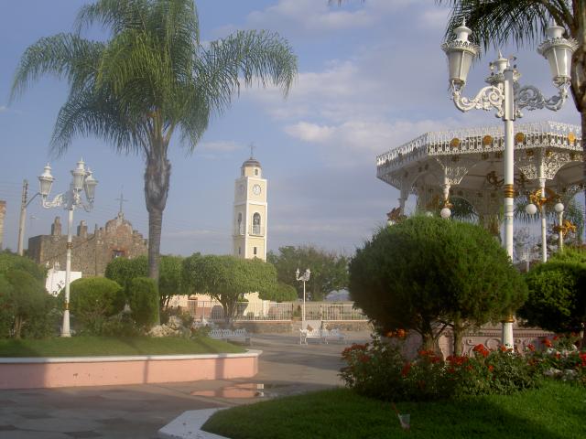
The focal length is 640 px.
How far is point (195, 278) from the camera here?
32125mm

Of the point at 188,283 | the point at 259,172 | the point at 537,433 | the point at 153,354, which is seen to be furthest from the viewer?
the point at 259,172

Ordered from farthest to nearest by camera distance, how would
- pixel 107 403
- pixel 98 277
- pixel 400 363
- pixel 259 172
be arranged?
pixel 259 172
pixel 98 277
pixel 107 403
pixel 400 363

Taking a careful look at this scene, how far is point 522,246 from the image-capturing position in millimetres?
35875

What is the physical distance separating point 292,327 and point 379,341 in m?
31.1

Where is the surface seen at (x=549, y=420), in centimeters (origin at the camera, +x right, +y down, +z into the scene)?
(252, 197, 627)

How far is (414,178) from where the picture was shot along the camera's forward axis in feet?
74.4

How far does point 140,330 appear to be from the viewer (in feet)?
46.8

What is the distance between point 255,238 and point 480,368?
166ft

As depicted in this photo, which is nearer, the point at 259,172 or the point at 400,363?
the point at 400,363

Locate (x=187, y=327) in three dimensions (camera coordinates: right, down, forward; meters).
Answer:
(-2.61, 2.67, 15.73)

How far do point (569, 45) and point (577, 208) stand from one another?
2207 centimetres

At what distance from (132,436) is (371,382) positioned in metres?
2.95

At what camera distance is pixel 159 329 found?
14.6m

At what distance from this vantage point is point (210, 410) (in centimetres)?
822

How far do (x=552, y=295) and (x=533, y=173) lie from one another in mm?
9998

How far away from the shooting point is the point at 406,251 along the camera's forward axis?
7809mm

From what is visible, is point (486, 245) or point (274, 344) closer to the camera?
point (486, 245)

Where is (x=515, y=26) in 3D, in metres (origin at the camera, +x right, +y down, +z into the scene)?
(3.80, -3.30, 10.92)

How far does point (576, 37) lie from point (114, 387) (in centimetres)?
1000

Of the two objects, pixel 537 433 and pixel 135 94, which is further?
pixel 135 94

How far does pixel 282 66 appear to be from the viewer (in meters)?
14.9

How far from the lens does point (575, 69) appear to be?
907 centimetres
